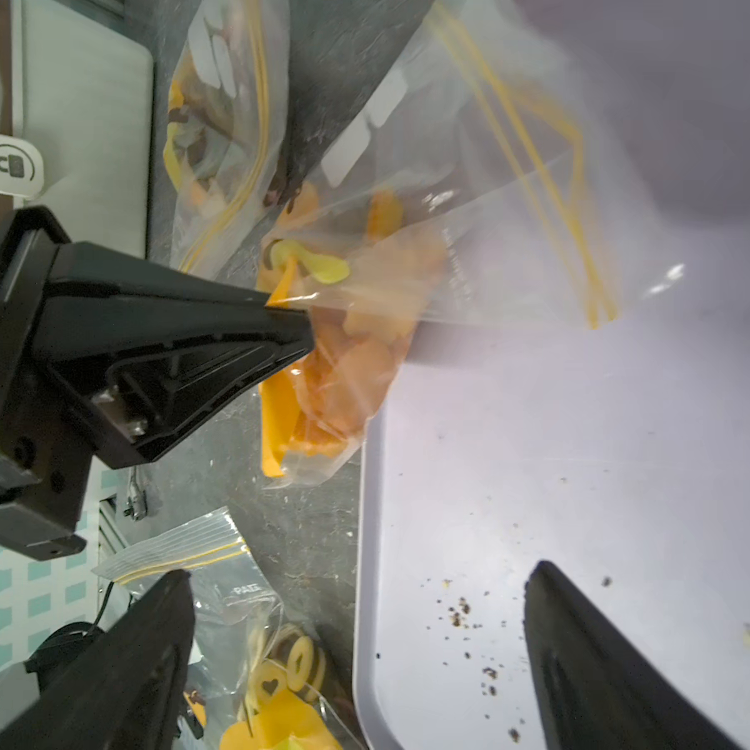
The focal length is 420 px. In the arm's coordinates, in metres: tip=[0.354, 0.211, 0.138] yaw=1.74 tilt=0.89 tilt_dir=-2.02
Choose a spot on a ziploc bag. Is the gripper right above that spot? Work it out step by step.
Ziploc bag: pixel (227, 95)
Spot straight below the gripper: (556, 491)
Error right in the picture: about -0.164 m
Error up in the picture: about 0.199 m
Picture right, in the arm's axes = (cos(yaw), sin(yaw)) = (cos(1.74), sin(1.74)) = (-0.168, 0.986)
Picture up, in the arm's axes = (-sin(yaw), cos(yaw)) = (-0.986, -0.168)
Move = error right * picture right + error up * picture up = -0.164 * (-0.168, 0.986) + 0.199 * (-0.986, -0.168) = (-0.169, -0.195) m
Target = tip + move = (0.354, 0.211) + (-0.169, -0.195) = (0.185, 0.016) m
Length of the move = sqrt((-0.169)^2 + (-0.195)^2) = 0.258 m
Lined up (within 0.02 m)? 0.258 >= 0.02, so no
